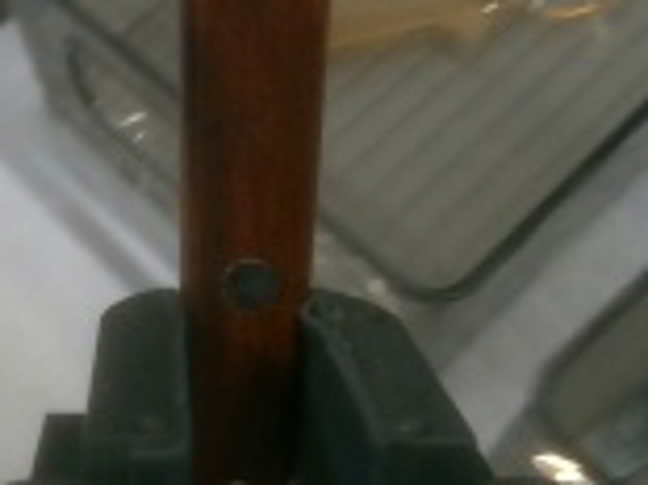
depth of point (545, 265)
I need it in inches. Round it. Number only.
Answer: 11
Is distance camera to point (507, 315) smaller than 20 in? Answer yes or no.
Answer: Yes.
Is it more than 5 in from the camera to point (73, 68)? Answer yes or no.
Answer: Yes.
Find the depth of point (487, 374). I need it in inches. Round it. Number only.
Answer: 10
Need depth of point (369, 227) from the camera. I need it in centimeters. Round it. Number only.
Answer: 27
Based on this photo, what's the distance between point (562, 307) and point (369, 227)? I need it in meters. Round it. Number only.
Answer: 0.06
